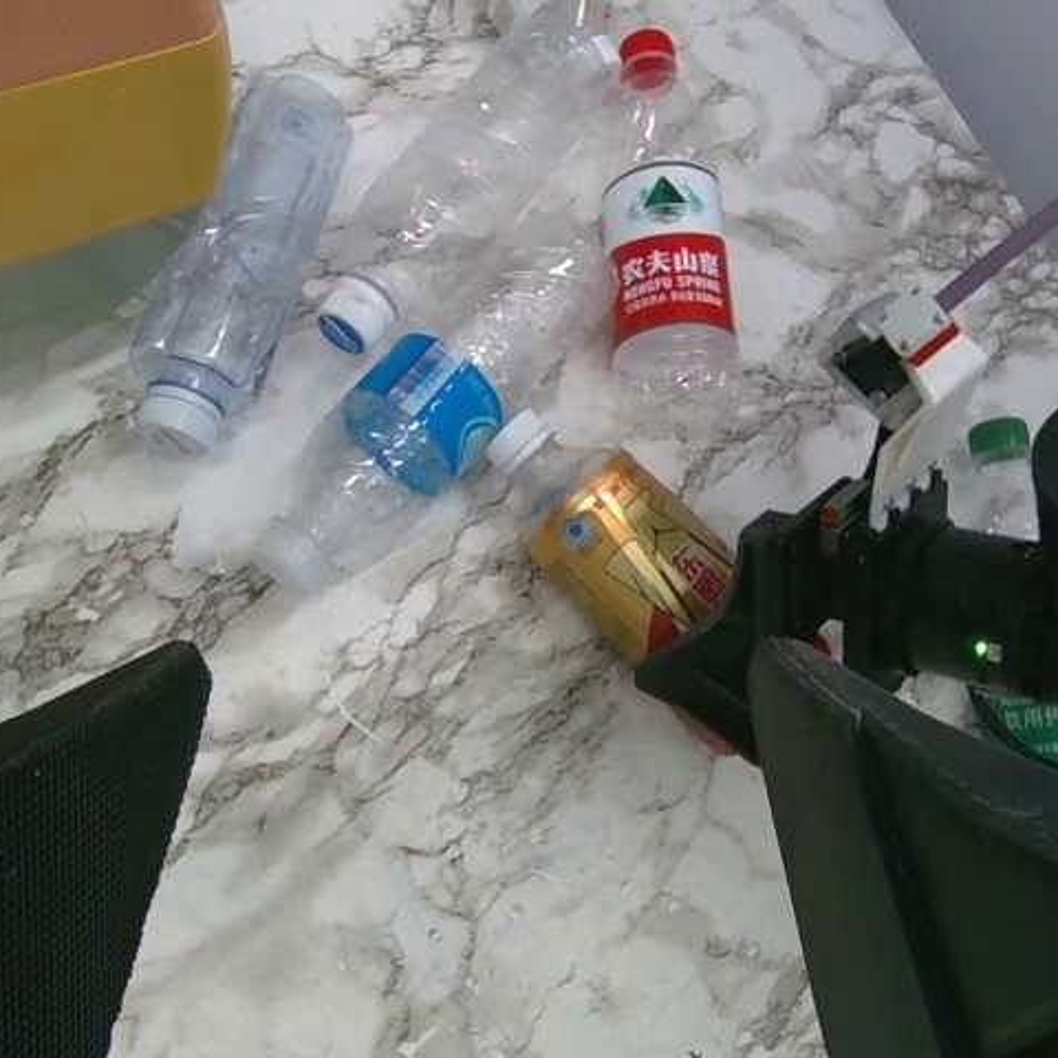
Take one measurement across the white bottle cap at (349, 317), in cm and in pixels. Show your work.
Actual span: about 3.2 cm
Opposite edges: (328, 339), (378, 289)
Span in pixels = sqrt((378 - 328)^2 + (339 - 289)^2) = 71 px
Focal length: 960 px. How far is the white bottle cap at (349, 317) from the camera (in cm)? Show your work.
Depth = focal length * actual span / span in pixels = 960 * 3.2 / 71 = 43.3 cm
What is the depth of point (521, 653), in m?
0.45
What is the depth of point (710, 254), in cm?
47.2
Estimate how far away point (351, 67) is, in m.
0.51
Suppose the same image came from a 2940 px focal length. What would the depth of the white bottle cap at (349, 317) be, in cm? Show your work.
Depth = focal length * actual span / span in pixels = 2940 * 3.2 / 71 = 132.5 cm
